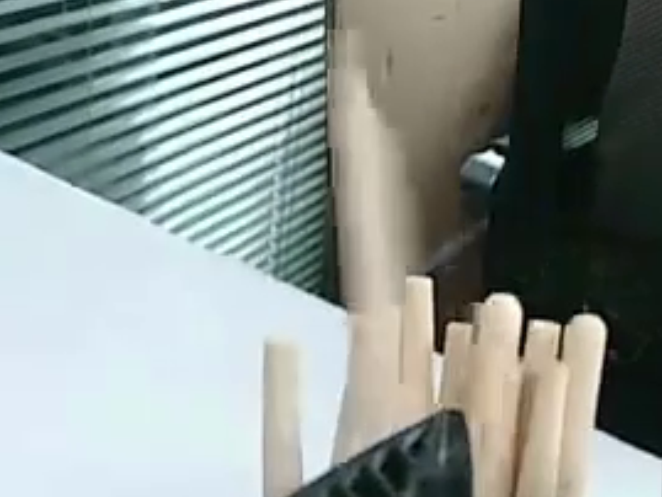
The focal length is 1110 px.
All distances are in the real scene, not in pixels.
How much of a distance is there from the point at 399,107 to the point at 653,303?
1.725ft

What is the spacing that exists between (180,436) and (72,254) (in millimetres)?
138

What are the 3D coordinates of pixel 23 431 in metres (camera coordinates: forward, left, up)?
(0.435, 0.111, -0.068)

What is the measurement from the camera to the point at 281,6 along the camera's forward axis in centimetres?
117.8

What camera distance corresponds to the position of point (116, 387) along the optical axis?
1.510 ft

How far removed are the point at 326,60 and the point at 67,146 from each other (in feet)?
0.993

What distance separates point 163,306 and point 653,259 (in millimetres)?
415

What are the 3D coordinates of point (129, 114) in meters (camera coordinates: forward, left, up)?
(1.081, 0.183, 0.124)

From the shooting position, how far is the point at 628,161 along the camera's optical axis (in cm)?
79.2

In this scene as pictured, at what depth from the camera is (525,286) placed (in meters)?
0.872

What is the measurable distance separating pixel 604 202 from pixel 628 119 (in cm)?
7.5

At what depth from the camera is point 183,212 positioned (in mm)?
1161

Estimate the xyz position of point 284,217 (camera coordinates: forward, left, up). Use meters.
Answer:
(1.275, 0.051, 0.034)

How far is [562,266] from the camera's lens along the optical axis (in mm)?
847

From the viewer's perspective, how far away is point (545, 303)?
34.18 inches

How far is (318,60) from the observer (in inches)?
48.74

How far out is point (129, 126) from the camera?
1.084m
